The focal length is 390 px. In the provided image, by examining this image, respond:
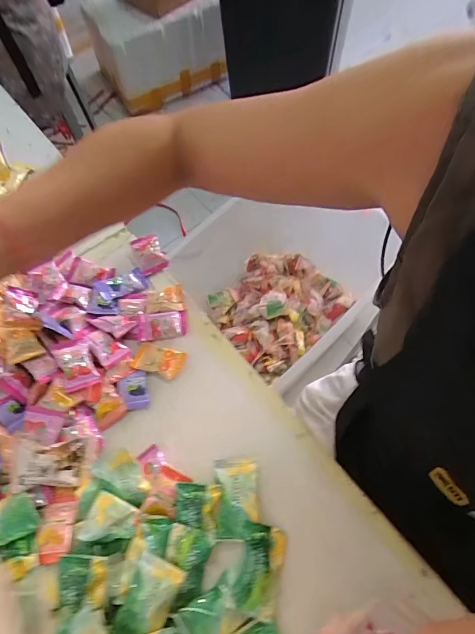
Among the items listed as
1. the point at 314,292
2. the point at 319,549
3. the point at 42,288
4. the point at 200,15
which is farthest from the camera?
the point at 200,15

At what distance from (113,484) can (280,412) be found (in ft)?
0.565

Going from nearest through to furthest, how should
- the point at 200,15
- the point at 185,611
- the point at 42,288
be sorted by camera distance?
1. the point at 185,611
2. the point at 42,288
3. the point at 200,15

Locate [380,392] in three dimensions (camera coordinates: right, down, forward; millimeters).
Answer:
(180, 98, 488)

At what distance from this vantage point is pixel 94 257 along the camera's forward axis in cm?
48.6

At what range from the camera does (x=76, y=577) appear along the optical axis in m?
0.282

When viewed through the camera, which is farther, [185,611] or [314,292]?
[314,292]

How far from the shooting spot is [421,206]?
23.4cm

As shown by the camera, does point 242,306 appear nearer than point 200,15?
Yes

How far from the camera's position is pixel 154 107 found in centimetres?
196.6

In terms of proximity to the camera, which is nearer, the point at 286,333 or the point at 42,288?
the point at 42,288

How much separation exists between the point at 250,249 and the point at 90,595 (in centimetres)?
112.4

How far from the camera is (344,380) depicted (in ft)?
1.964

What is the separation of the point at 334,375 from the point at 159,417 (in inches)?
12.94

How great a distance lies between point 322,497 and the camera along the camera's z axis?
34.7cm

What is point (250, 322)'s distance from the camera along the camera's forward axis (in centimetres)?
115.1

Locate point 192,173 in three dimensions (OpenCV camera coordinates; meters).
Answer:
(-0.042, -0.130, 0.371)

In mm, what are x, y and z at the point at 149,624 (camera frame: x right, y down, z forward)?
(-70, 244, 278)

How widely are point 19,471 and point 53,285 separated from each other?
0.222 metres

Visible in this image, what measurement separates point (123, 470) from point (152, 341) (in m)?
0.145

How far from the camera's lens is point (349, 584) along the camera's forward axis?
31.1cm

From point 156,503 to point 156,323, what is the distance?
0.630 feet

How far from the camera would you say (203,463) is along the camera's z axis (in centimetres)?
35.5
